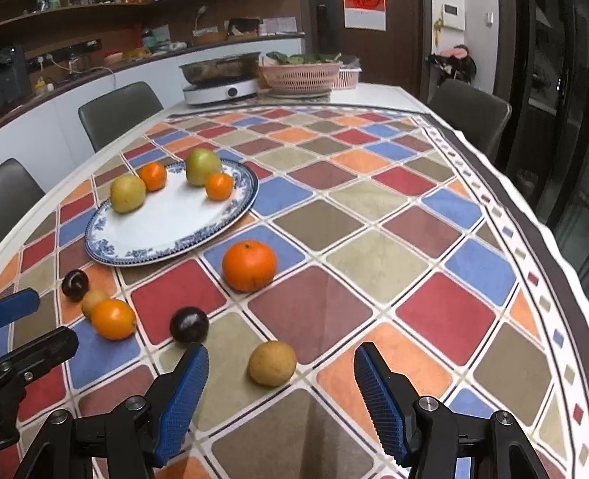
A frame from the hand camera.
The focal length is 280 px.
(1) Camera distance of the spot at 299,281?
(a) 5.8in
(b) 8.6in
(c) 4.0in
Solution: b
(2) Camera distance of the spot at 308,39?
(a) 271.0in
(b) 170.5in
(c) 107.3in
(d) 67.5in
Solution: d
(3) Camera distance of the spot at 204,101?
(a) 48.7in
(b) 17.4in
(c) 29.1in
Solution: c
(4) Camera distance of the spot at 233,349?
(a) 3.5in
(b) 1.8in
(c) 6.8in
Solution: c
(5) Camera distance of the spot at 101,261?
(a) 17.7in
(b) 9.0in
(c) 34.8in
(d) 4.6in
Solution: b
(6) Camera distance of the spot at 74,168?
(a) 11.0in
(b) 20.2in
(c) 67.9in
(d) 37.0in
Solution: d
